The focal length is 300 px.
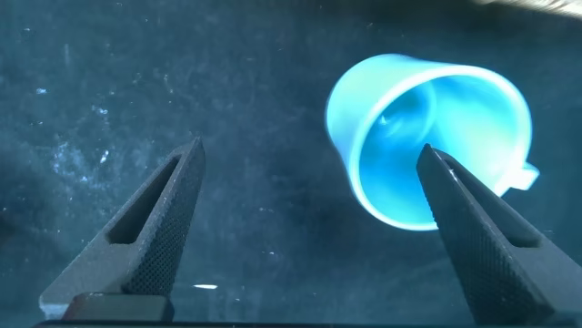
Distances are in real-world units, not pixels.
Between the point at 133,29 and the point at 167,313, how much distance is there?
0.596ft

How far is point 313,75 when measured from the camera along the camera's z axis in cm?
20.3

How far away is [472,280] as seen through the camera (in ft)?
0.290

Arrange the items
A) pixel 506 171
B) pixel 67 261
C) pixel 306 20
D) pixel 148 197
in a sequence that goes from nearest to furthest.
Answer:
1. pixel 148 197
2. pixel 506 171
3. pixel 306 20
4. pixel 67 261

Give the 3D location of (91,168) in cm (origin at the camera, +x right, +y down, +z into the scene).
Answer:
(-15.0, 0.1, 22.3)

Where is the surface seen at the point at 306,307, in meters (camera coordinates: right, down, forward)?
(0.018, 0.146, 0.307)

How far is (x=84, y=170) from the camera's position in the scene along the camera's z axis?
0.223 m

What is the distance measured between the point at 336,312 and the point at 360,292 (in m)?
0.036

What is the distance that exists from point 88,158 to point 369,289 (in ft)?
0.912

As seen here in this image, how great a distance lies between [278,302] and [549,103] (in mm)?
290

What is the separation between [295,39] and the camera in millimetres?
192

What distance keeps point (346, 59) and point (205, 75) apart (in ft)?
0.314

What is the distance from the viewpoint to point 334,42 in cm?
19.4

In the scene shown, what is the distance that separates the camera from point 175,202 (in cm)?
9.4

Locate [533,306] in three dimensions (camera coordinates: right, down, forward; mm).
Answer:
(55, 31, 66)

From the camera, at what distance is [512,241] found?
0.270 feet

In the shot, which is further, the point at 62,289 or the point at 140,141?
the point at 140,141

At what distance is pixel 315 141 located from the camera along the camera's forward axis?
0.737 feet

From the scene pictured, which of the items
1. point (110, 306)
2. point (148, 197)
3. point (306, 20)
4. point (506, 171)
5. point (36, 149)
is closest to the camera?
point (110, 306)

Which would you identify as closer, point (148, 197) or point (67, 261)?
point (148, 197)

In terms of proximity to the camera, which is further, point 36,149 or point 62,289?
point 36,149

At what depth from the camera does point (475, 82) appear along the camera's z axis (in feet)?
0.420

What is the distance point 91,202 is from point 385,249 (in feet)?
0.844
